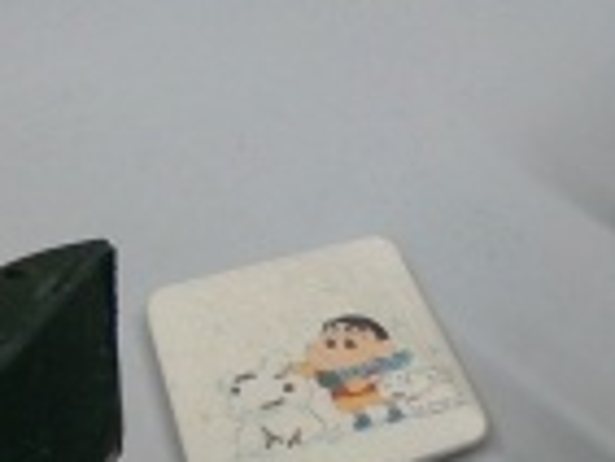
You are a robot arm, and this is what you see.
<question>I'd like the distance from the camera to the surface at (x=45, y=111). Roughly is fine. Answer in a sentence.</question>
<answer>The surface at (x=45, y=111) sits about 260 mm away.</answer>
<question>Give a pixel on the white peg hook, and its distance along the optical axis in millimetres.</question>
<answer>There isn't a white peg hook in this view.</answer>
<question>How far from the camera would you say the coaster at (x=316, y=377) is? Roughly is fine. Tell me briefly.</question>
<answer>About 196 mm from the camera.</answer>
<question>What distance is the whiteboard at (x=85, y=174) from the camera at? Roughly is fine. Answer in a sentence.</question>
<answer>The camera can't see the whiteboard from here.</answer>
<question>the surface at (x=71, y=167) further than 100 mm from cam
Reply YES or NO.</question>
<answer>YES</answer>
